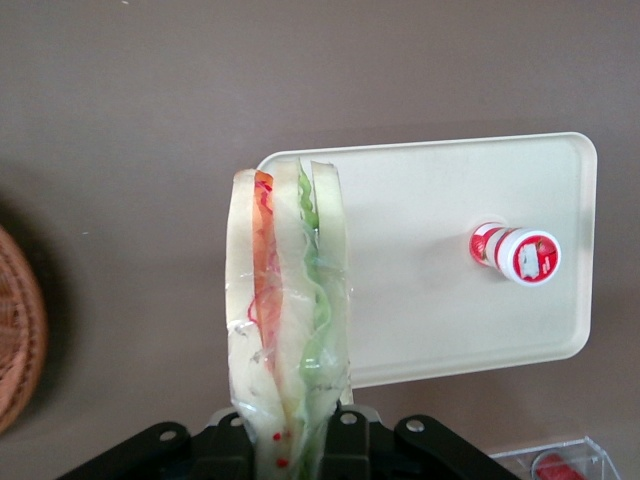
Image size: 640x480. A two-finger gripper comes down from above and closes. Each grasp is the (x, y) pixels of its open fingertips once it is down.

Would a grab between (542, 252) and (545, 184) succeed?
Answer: No

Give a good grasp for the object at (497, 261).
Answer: [[504, 288], [528, 217]]

